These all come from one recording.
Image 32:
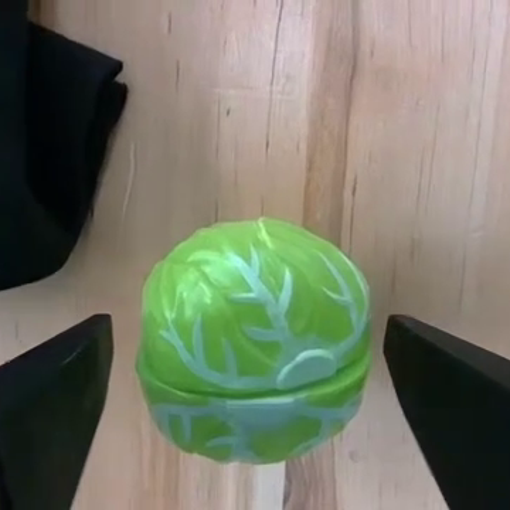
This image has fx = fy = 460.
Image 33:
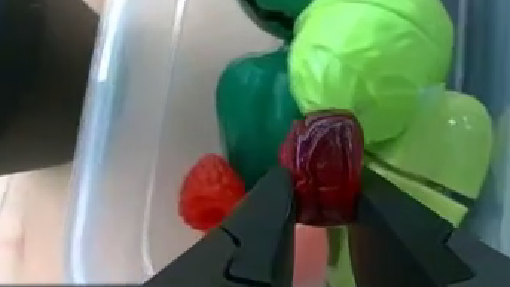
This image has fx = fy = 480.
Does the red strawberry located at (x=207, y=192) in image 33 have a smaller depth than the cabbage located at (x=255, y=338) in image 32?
no
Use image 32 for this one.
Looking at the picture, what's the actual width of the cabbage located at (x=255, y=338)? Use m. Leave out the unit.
0.041
